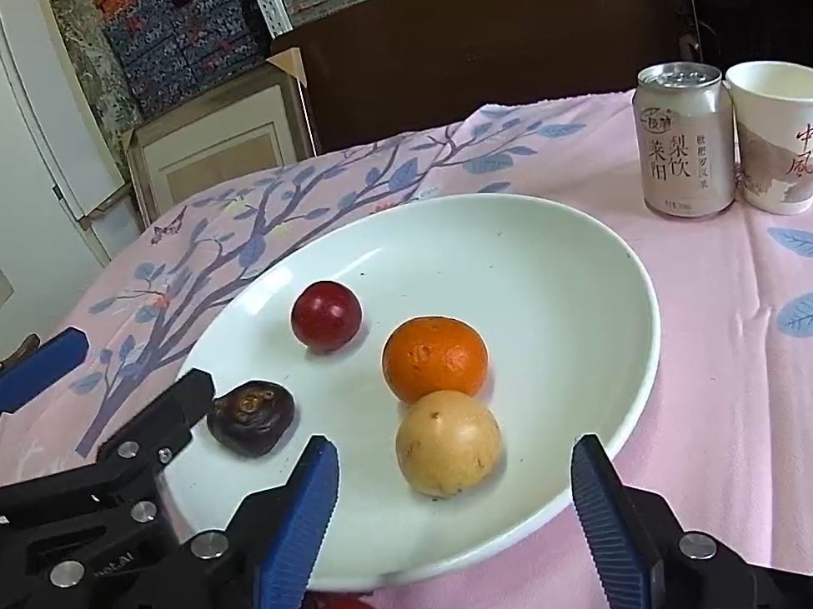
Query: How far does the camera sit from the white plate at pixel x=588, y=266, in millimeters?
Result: 264 millimeters.
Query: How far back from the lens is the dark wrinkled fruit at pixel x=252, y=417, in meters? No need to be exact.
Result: 0.24 meters.
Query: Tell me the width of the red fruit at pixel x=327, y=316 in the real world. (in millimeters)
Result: 41 millimeters.
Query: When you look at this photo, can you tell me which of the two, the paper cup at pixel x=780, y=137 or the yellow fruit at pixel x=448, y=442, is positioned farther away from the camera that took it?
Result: The paper cup.
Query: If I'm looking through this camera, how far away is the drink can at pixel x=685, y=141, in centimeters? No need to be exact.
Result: 27 centimeters.
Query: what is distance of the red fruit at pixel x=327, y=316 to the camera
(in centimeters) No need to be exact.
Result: 28 centimeters.
